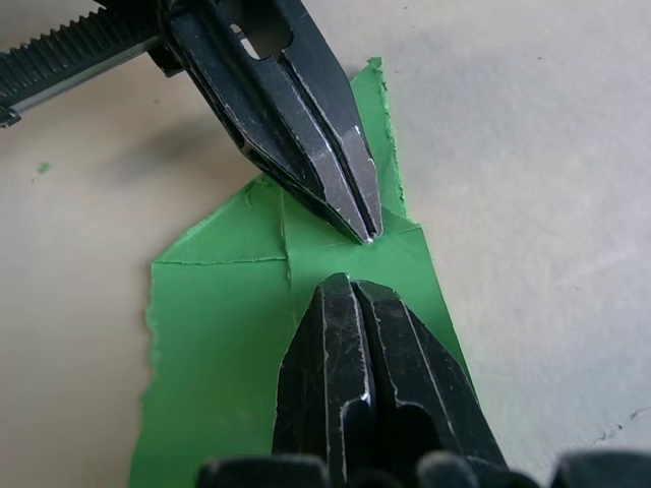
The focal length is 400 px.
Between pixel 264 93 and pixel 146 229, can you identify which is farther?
pixel 146 229

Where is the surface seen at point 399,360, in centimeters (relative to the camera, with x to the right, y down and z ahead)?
(1.2, 1.9, 6.5)

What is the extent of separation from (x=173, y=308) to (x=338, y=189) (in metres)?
0.05

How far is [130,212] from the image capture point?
0.12m

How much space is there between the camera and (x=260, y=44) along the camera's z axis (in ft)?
0.33

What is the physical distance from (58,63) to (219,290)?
0.220 feet

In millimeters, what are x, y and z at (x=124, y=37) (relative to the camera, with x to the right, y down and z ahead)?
(-50, -51, 99)

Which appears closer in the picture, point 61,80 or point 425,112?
point 61,80

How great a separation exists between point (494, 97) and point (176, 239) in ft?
0.35

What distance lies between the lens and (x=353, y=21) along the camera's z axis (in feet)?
0.45

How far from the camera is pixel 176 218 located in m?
0.12

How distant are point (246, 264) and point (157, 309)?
26 millimetres

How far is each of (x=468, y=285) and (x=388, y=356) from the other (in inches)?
1.80

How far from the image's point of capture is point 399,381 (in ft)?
0.20

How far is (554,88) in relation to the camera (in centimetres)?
12.3

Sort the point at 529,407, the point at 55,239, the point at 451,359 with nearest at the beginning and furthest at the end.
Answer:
the point at 451,359 < the point at 529,407 < the point at 55,239

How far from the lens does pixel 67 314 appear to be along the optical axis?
0.10 meters

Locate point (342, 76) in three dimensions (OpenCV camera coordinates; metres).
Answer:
(0.004, -0.041, 0.099)

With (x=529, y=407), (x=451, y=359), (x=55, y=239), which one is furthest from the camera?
(x=55, y=239)

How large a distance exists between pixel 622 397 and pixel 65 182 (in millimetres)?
160

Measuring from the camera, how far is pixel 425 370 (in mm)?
64

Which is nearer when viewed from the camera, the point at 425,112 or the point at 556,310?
the point at 556,310

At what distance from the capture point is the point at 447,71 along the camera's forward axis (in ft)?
0.42
